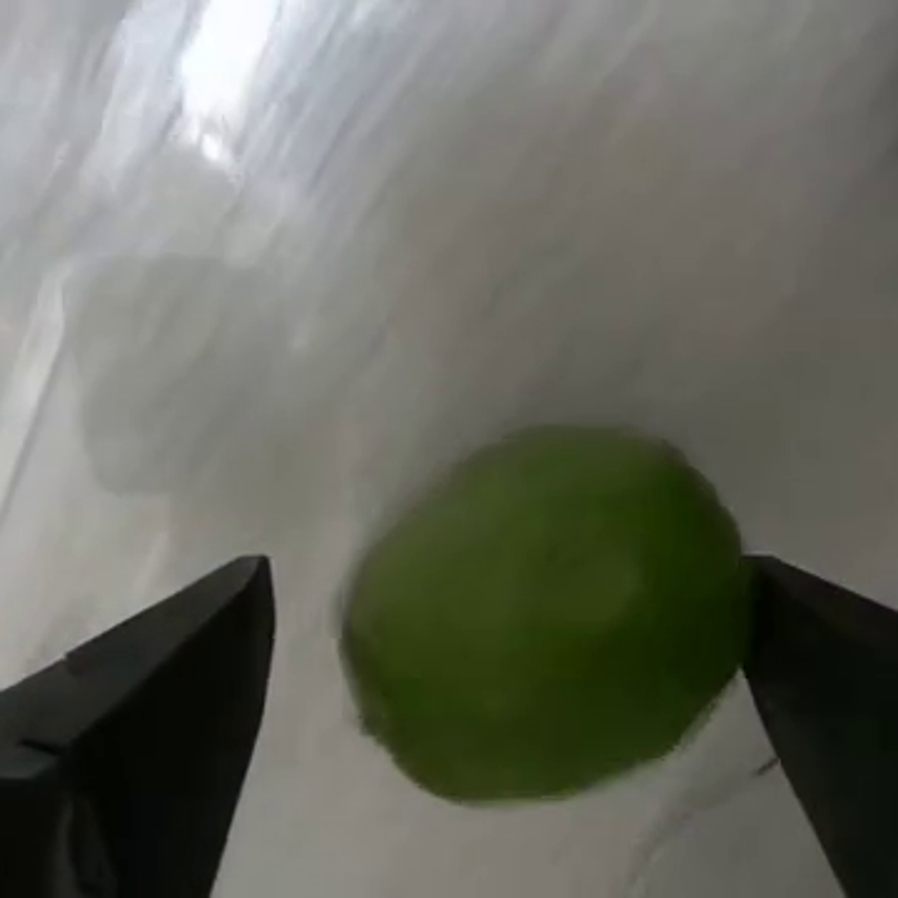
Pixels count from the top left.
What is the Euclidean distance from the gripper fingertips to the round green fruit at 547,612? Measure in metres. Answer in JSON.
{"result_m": 0.007}
